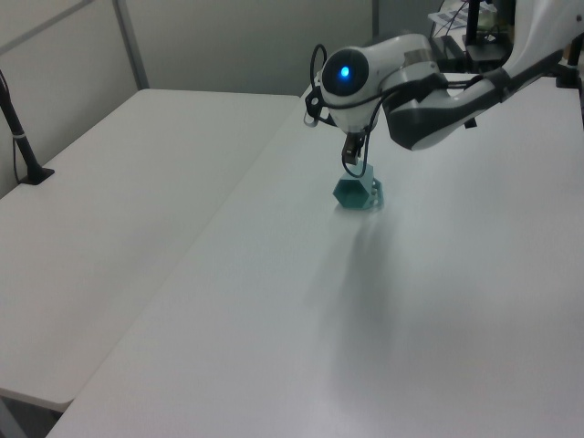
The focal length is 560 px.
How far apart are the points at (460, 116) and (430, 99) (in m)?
0.050
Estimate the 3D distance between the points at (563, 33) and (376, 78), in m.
0.258
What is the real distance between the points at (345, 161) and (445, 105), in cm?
31.1
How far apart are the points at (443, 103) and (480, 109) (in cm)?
5.3
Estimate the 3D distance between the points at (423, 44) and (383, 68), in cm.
8.2
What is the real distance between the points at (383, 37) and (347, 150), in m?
0.246
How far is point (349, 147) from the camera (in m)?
1.042
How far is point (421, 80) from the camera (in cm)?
81.3
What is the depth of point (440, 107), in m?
0.806
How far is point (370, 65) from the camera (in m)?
0.798
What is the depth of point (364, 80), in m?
0.796
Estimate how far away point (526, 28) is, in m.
0.768
